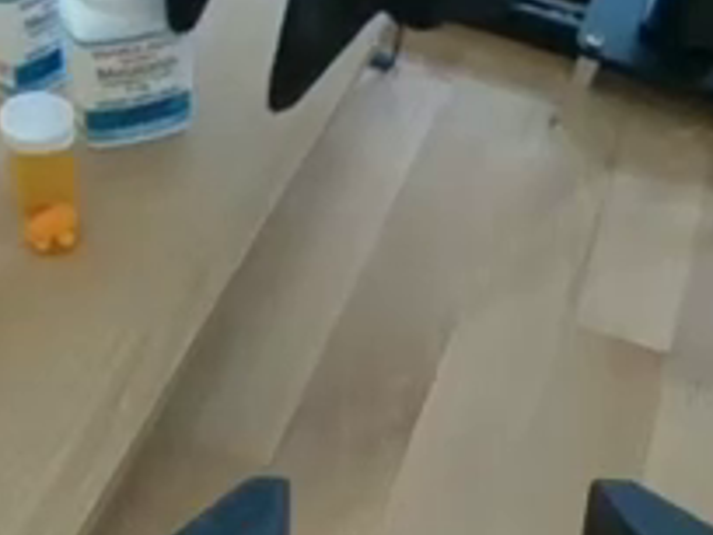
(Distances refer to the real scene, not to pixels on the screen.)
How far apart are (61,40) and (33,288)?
0.395 ft

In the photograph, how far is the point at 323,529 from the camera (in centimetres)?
42.4

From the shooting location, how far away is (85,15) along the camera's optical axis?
0.436m

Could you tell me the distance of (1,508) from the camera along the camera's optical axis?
1.195ft

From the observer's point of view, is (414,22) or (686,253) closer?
(414,22)

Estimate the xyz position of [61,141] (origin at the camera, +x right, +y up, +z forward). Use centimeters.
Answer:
(-10.4, 4.4, 40.1)

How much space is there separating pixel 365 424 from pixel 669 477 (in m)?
0.126

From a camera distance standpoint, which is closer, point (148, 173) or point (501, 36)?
point (148, 173)

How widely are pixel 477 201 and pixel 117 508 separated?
0.779ft

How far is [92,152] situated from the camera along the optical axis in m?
0.482

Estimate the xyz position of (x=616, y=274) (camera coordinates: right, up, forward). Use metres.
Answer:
(0.122, -0.004, 0.535)

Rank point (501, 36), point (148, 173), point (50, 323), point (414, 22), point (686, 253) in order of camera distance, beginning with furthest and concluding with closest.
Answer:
1. point (501, 36)
2. point (686, 253)
3. point (148, 173)
4. point (50, 323)
5. point (414, 22)

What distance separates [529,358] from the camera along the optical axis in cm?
49.4

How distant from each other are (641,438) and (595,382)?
3.2 cm

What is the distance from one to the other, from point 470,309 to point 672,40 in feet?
0.698

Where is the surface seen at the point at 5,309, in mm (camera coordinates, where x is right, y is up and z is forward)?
(-131, -16, 420)

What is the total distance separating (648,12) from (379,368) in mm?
281

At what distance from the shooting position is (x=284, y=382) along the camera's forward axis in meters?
0.469

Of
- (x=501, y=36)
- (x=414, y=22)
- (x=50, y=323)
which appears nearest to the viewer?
(x=414, y=22)

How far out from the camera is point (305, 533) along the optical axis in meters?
0.422

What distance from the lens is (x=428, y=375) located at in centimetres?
48.1

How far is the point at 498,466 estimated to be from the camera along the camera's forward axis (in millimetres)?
454
